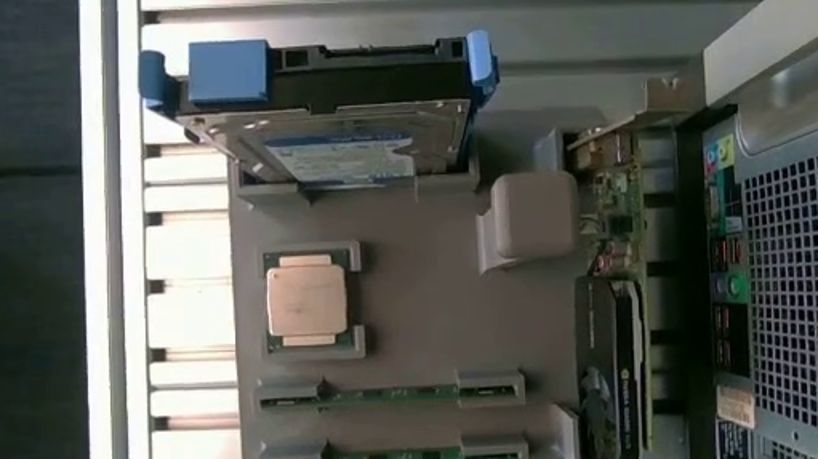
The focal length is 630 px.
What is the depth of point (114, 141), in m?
0.374
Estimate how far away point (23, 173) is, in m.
1.246
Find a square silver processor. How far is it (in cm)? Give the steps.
Position in the image: (306, 295)
Edges: (304, 257), (308, 345)
Apparent span = sqrt((308 - 304)^2 + (345 - 257)^2) = 88 px
Actual span ≈ 4.8 cm
Depth = focal length * actual span / apparent span = 630 * 4.8 / 88 = 34.4 cm
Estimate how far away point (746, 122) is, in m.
0.305
